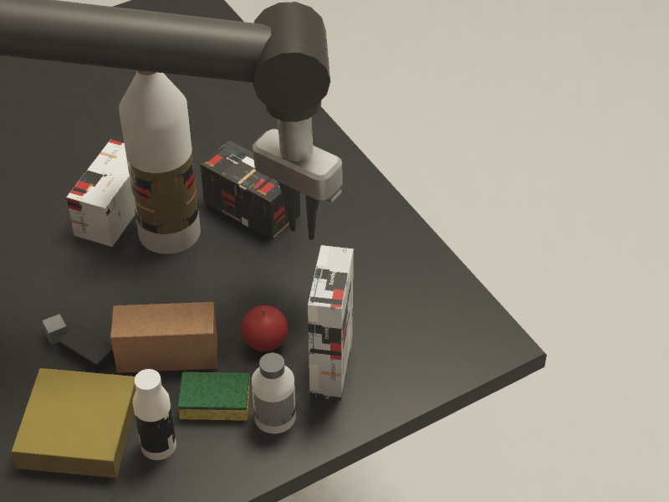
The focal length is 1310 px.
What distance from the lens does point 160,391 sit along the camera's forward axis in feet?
4.999

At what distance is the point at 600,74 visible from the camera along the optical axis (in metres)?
3.262

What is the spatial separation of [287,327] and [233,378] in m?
0.104

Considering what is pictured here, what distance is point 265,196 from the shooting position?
1.803 meters

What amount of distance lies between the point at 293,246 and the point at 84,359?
34.0cm

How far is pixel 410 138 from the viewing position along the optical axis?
309.8 cm

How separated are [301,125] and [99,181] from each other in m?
0.392

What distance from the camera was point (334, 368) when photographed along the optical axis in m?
1.611

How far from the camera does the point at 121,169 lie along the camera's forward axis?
6.035ft

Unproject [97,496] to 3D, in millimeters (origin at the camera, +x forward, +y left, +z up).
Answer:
(1559, 283, -293)

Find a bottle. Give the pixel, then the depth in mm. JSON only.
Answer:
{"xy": [153, 416], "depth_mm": 1531}

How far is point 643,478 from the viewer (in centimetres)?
244.2

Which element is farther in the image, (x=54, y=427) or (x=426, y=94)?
(x=426, y=94)

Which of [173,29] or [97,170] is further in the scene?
[97,170]

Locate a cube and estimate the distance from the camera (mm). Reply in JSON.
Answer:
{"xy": [54, 328], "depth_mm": 1707}

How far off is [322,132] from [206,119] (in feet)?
0.598

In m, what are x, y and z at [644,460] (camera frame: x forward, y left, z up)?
(2.469, -0.585, -0.396)

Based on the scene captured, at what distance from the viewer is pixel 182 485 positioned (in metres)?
1.570
